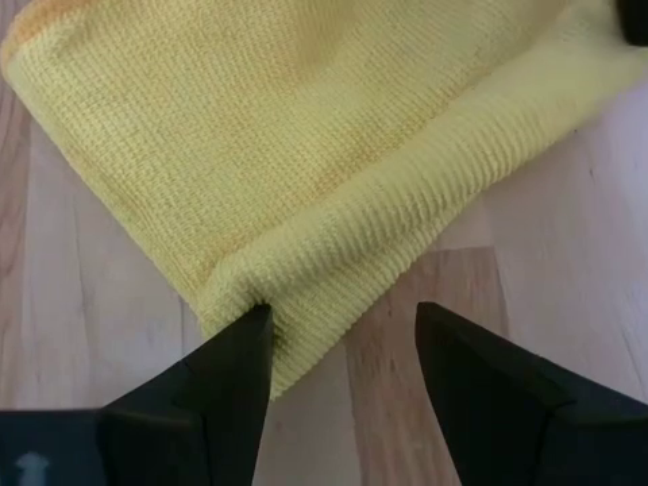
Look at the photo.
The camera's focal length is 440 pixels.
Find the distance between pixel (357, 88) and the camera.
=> approximately 12.8 cm
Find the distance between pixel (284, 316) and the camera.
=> approximately 10.7 cm
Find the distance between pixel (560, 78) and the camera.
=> approximately 11.9 cm
